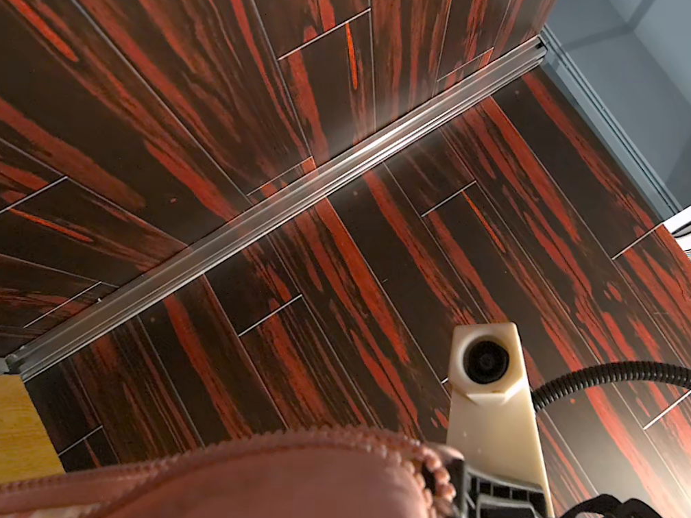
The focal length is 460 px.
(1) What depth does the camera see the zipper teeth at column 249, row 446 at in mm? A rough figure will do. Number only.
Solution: 104
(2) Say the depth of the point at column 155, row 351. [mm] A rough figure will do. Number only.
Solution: 749
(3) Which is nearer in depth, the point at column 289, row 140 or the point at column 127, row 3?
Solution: point at column 127, row 3
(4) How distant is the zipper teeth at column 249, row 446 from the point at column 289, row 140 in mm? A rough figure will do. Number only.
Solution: 570
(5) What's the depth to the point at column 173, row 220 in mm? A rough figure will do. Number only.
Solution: 662
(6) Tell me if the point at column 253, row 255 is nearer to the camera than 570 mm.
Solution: No
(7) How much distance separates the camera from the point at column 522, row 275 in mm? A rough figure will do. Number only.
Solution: 698
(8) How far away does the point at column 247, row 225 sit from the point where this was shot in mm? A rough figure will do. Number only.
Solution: 757
